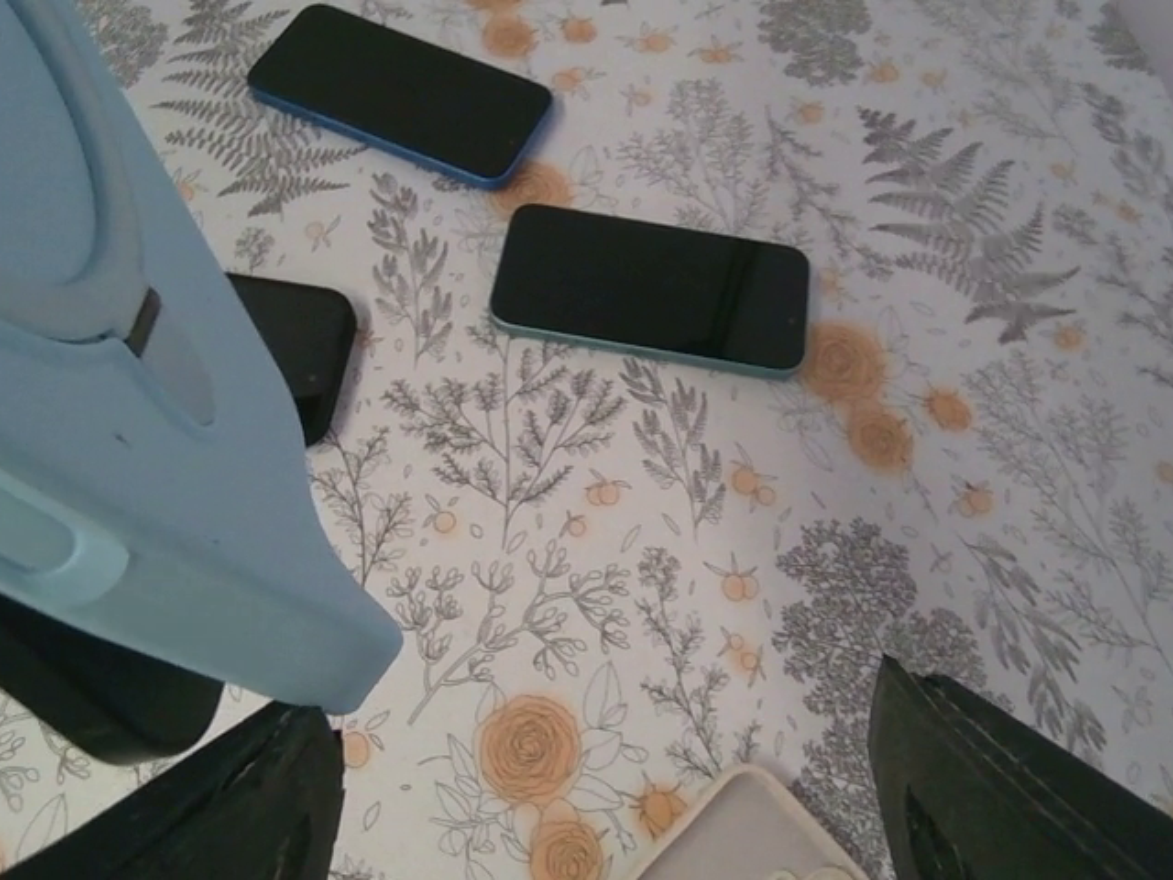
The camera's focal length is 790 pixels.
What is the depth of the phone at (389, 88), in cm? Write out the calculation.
Physical size: about 14.8 cm
Endpoints: (273, 42), (530, 145)
Size in pixels = sqrt((530 - 273)^2 + (145 - 42)^2) = 277 px
Depth = focal length * physical size / size in pixels = 790 * 14.8 / 277 = 42.2 cm
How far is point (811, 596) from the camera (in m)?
0.330
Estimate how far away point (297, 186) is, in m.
0.383
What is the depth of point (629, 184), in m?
0.401
